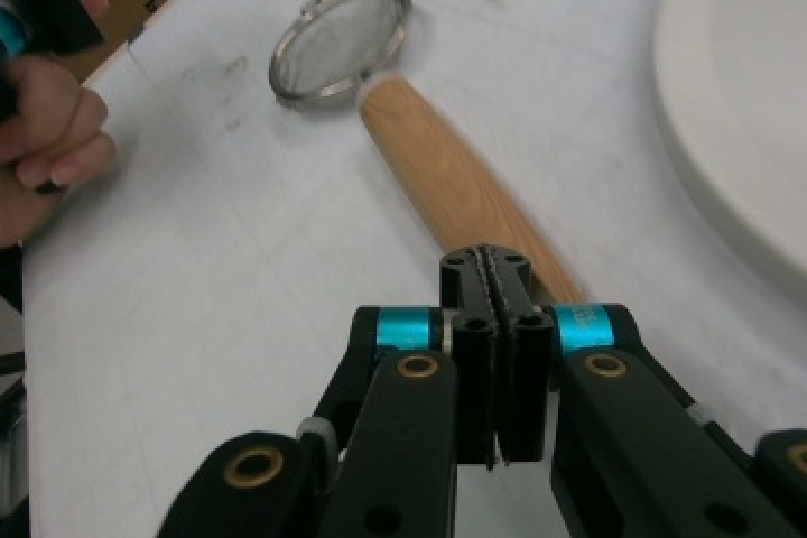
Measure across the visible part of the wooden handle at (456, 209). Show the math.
Actual size ~ 2.3 cm
Edges: (431, 230), (494, 179)
Apparent size = sqrt((494 - 431)**2 + (230 - 179)**2) = 81 px
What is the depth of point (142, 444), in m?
0.166
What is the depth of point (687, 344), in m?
0.105
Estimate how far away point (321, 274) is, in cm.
16.6
